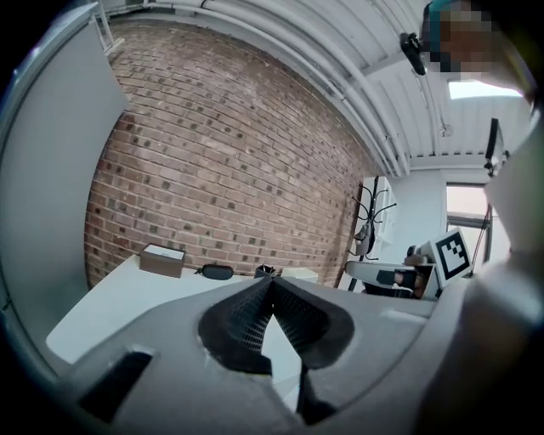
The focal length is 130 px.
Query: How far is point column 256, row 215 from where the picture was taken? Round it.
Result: 79 centimetres
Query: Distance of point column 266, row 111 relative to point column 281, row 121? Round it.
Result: 13 centimetres
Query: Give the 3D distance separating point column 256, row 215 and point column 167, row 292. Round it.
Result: 60 centimetres
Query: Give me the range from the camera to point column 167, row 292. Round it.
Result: 37 centimetres
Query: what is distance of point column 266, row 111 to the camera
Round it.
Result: 75 centimetres
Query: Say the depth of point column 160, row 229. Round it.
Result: 54 centimetres
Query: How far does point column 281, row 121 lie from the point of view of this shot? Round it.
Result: 82 centimetres
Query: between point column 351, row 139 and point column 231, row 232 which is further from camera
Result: point column 351, row 139
